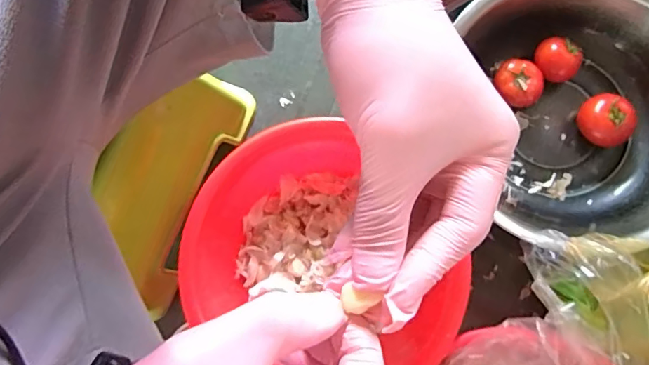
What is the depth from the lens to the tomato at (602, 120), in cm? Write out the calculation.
Edge pixels: (575, 120), (637, 120)
Real span across the view: about 8.8 cm
Span in pixels = 637 - 575 = 62 px
Focal length: about 500 px
Distance from the camera = focal length * real span / span in pixels = 500 * 8.8 / 62 = 71.0 cm
